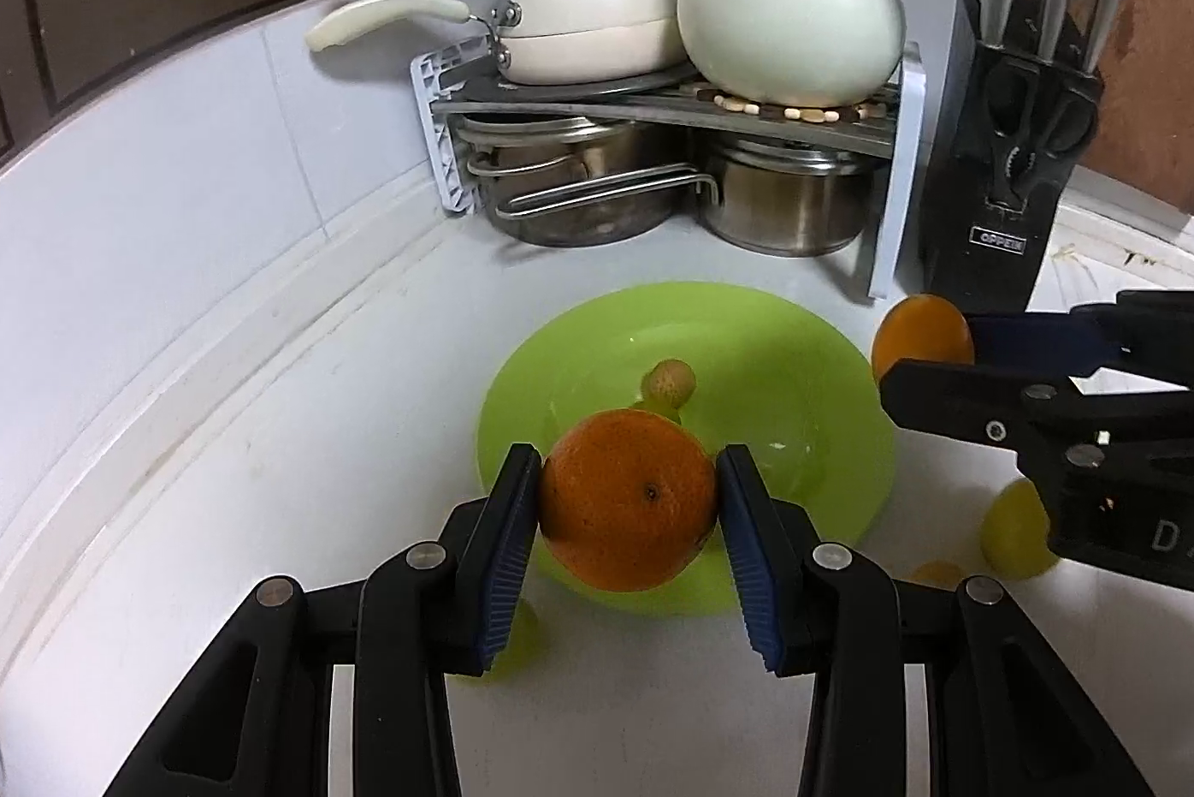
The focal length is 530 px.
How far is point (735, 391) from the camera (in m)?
0.293
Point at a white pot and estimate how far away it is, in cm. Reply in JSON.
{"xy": [792, 8], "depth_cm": 24.6}
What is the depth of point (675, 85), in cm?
36.0
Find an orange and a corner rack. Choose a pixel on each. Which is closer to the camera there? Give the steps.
Orange: at (630, 499), depth ≈ 9.9 cm
Corner rack: at (676, 99), depth ≈ 33.7 cm
Depths: 9.9 < 33.7
Answer: orange
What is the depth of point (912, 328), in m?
0.137
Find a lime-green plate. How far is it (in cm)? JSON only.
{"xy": [806, 359], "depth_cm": 29.7}
